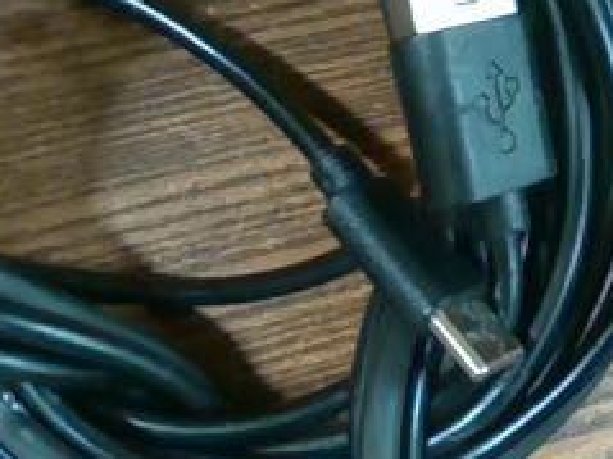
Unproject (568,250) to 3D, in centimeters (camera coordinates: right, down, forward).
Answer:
(3.1, 0.2, 9.6)

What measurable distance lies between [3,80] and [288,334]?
0.152 ft

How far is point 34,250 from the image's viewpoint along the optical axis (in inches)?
4.16

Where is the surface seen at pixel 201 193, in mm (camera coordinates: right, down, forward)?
(-13, -4, 108)

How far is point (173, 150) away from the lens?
10.8 centimetres

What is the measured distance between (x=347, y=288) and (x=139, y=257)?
27 mm

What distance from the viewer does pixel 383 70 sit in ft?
0.362

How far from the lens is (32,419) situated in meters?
0.094

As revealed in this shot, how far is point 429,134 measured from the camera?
0.309ft

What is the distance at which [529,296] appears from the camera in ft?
0.319

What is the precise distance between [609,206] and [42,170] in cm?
6.9

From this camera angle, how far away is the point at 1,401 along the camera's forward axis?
3.66 inches

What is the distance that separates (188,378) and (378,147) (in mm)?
38

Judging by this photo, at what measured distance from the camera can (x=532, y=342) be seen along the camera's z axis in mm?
96

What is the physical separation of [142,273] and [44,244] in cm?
1.2

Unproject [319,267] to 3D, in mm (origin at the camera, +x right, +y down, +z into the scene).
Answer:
(2, 5, 106)

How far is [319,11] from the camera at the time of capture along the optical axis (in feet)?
0.361
